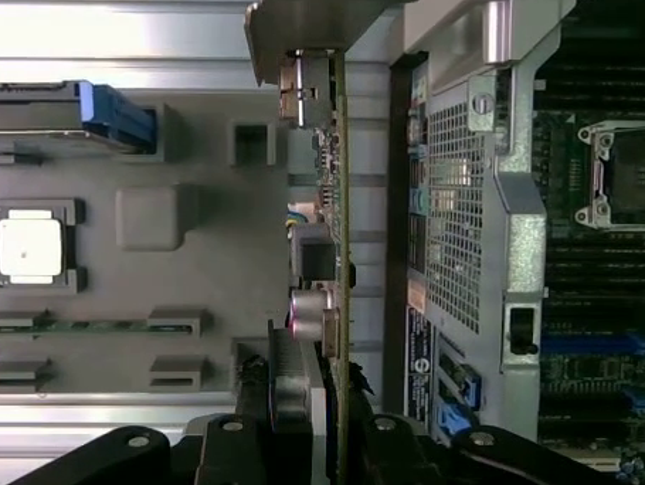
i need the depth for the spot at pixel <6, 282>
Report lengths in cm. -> 36.0 centimetres from the camera.
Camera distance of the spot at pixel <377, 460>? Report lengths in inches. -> 3.9 inches, roughly.
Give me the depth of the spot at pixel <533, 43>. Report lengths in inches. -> I'd say 9.1 inches.
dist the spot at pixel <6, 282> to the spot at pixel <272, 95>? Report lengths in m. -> The distance is about 0.221 metres.
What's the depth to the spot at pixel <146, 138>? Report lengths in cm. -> Its depth is about 32.2 centimetres.
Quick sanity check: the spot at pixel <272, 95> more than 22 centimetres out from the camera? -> yes
